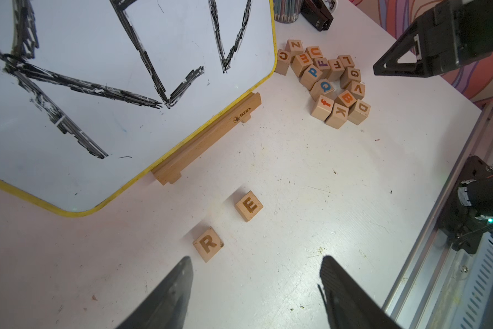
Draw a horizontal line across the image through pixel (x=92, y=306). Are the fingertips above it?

yes

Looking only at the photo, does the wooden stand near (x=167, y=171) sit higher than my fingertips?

yes

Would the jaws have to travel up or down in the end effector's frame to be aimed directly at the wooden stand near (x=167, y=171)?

down

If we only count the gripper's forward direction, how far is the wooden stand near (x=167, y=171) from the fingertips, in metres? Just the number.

0.145

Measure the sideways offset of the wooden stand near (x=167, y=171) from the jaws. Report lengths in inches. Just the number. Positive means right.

-4.5

